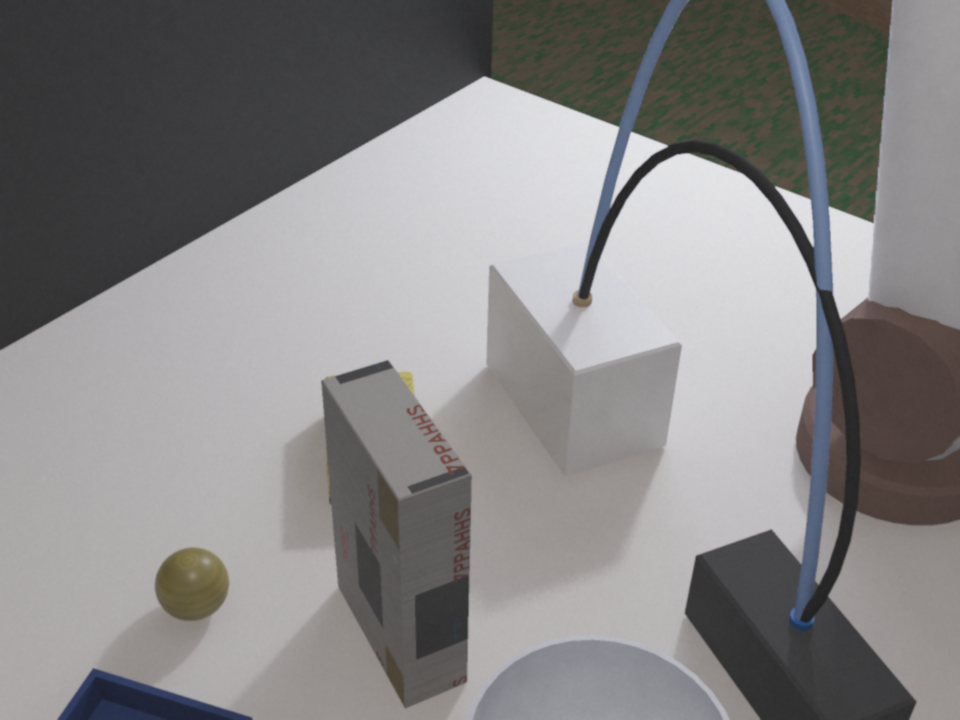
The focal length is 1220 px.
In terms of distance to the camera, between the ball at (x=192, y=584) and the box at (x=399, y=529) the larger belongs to the ball.
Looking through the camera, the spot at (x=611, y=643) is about 25.9 inches away.
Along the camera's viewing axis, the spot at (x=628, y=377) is 31.0 inches out.
